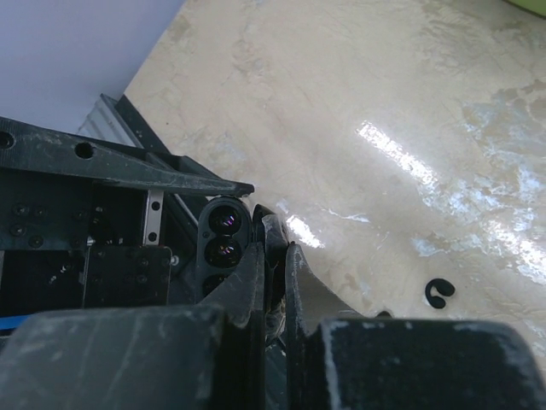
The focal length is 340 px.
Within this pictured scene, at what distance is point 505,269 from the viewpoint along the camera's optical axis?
0.280 metres

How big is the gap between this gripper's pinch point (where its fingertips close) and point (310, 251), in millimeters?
226

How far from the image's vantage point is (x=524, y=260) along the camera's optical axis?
27.5cm

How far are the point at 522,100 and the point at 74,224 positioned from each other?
363mm

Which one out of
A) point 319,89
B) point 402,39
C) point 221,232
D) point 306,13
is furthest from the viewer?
point 306,13

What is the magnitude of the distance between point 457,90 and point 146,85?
0.481 metres

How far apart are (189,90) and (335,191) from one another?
29.7 centimetres

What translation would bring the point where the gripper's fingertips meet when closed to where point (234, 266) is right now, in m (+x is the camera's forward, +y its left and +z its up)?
(0.003, 0.019, -0.008)

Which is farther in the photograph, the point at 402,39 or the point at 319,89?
the point at 319,89

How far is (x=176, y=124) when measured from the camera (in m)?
0.516

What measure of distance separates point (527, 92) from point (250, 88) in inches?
12.29

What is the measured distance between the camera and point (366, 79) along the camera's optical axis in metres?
0.374

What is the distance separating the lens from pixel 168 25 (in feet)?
1.953

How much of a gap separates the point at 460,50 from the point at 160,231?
0.329 meters

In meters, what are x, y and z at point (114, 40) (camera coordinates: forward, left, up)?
(0.567, 0.282, 0.290)

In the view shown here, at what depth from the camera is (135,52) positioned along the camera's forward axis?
0.597 meters

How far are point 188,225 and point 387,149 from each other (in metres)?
0.273

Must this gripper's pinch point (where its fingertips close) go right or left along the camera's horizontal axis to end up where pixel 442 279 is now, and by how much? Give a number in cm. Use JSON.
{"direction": "right", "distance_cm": 14.6}

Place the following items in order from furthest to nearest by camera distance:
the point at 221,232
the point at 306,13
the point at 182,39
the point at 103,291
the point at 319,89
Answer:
the point at 182,39 > the point at 306,13 > the point at 319,89 > the point at 103,291 > the point at 221,232

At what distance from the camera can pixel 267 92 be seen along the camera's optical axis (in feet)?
1.443

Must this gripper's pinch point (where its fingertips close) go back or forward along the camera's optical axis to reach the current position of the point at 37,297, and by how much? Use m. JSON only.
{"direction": "forward", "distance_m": 0.028}

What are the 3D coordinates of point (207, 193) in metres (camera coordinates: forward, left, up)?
(0.158, 0.034, 0.008)

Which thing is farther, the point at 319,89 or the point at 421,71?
the point at 319,89

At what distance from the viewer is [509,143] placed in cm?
29.5

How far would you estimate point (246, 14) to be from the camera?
48.4 cm

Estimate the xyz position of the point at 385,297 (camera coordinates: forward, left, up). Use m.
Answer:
(0.323, -0.102, -0.084)

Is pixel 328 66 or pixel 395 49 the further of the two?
pixel 328 66
